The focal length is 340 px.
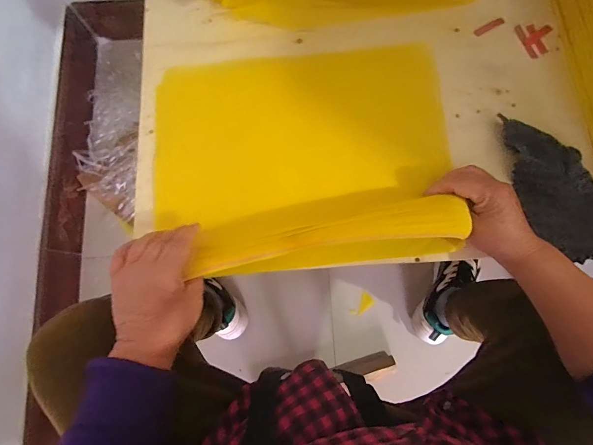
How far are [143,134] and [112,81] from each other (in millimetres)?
599

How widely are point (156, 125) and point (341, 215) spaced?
27.0cm

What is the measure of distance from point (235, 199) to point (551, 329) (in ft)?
1.243

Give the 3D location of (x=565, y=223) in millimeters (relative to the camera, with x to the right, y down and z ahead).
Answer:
(316, 1, 384)

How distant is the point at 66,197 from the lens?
2.672ft

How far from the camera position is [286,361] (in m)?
0.785

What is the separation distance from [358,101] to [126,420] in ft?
1.430

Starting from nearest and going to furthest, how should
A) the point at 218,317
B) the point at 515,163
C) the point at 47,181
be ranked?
the point at 515,163 → the point at 218,317 → the point at 47,181

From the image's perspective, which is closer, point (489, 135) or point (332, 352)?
point (489, 135)

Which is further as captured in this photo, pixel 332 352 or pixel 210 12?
pixel 332 352

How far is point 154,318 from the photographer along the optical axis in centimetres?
31.2

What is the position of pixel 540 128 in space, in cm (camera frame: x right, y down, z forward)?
(31.1, -12.0, 41.6)

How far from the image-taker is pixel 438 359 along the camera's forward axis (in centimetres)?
74.0

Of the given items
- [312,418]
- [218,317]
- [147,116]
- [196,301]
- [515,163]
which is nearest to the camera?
[312,418]

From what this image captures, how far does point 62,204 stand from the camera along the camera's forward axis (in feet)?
2.622

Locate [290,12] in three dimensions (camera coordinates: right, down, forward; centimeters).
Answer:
(-0.8, -30.2, 48.7)

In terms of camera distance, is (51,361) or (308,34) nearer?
(51,361)

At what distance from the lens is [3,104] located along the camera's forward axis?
0.685 metres

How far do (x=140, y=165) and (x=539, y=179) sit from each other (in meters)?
0.492

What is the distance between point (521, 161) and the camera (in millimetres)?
392

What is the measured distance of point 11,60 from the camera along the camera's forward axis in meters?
0.711

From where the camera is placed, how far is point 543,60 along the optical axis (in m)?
0.439

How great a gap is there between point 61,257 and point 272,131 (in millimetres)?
617
